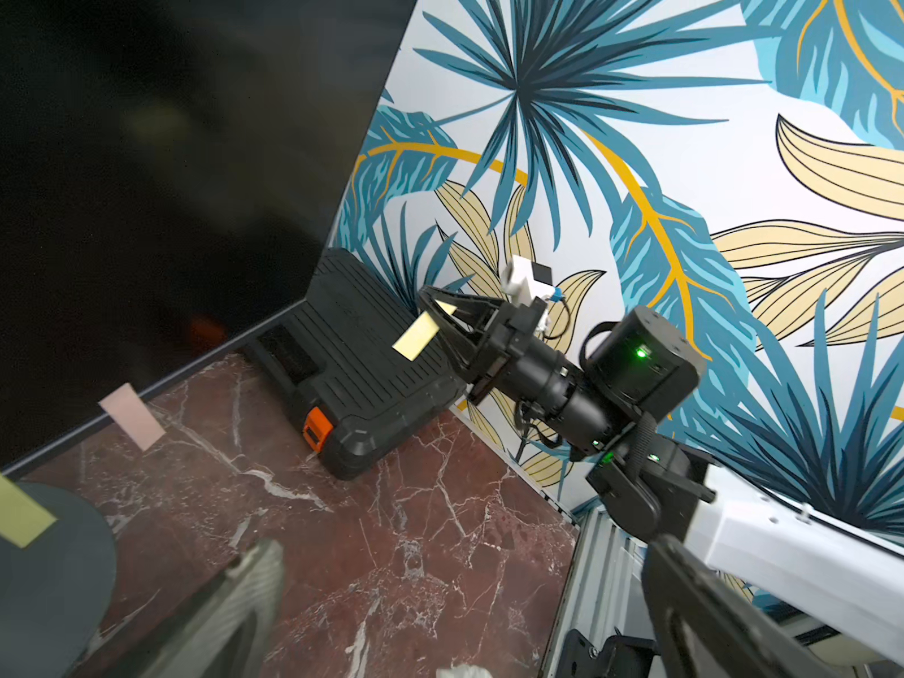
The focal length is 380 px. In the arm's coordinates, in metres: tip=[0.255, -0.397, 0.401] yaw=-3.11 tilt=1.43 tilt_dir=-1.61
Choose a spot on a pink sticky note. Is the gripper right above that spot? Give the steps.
Pink sticky note: at (121, 403)
Going straight down, the gripper lands: below the image
Error right in the image ≈ -0.171 m
Error up in the image ≈ 0.149 m
Image right, in the arm's axes = (cos(yaw), sin(yaw)) = (cos(-3.11), sin(-3.11)) = (-1.000, -0.032)
Image up, in the arm's axes = (-sin(yaw), cos(yaw)) = (0.032, -1.000)
Move = error right × image right + error up × image up = -0.171 × (-1.000, -0.032) + 0.149 × (0.032, -1.000) = (0.176, -0.144) m
New position = tip + move = (0.255, -0.397) + (0.176, -0.144) = (0.431, -0.541) m
Distance to move = √(0.176² + (-0.144)²) = 0.227 m
Lined up (within 0.02 m)? 0.227 ≥ 0.02, so no
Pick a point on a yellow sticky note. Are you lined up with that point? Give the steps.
Yellow sticky note: at (423, 330)
Going straight down, the gripper lands: below the image
Error right in the image ≈ 0.014 m
Error up in the image ≈ 0.222 m
Image right, in the arm's axes = (cos(yaw), sin(yaw)) = (cos(-3.11), sin(-3.11)) = (-1.000, -0.032)
Image up, in the arm's axes = (-sin(yaw), cos(yaw)) = (0.032, -1.000)
Move = error right × image right + error up × image up = 0.014 × (-1.000, -0.032) + 0.222 × (0.032, -1.000) = (-0.007, -0.222) m
New position = tip + move = (0.255, -0.397) + (-0.007, -0.222) = (0.248, -0.619) m
Distance to move = √((-0.007)² + (-0.222)²) = 0.222 m
Lined up (within 0.02 m)? 0.222 ≥ 0.02, so no
